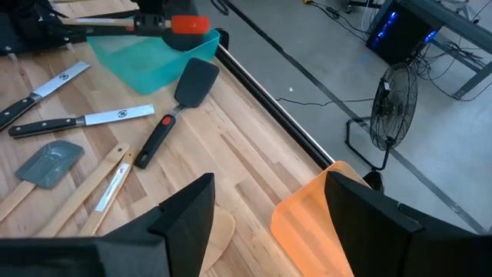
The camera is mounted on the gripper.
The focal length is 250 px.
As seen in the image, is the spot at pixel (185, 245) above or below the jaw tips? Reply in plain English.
The spot at pixel (185, 245) appears below the jaw tips in the image.

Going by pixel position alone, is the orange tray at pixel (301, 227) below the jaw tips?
Yes.

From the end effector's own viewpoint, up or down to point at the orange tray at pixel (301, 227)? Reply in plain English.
Seen from the hand camera, aiming at the orange tray at pixel (301, 227) calls for a shift down.

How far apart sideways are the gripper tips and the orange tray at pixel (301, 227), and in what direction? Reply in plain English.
The horizontal offset in the image from the tool tip to the orange tray at pixel (301, 227) is 80 millimetres right.

